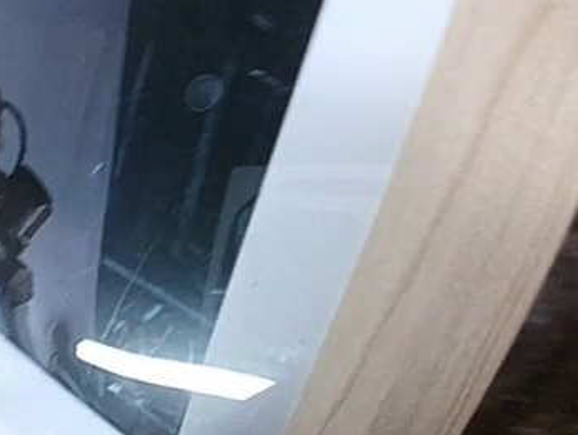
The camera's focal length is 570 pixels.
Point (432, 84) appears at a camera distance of 7.8 centimeters.
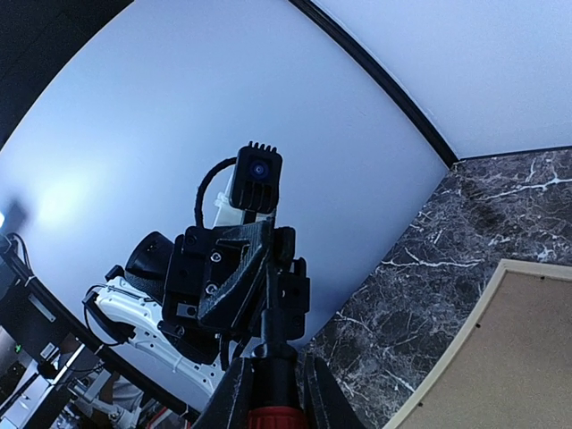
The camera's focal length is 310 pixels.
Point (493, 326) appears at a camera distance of 31.3 centimeters.
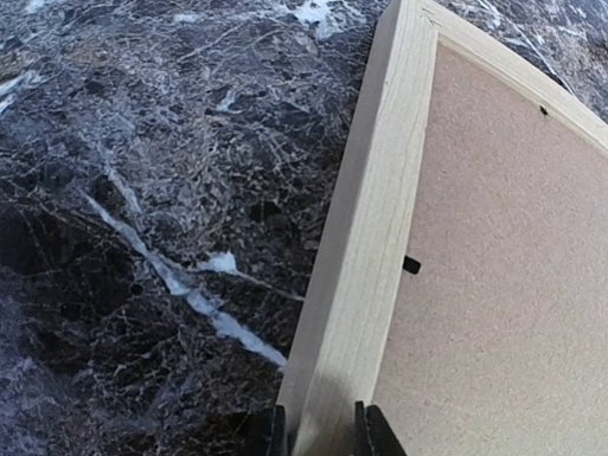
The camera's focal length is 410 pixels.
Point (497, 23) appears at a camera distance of 19.8 centimeters.
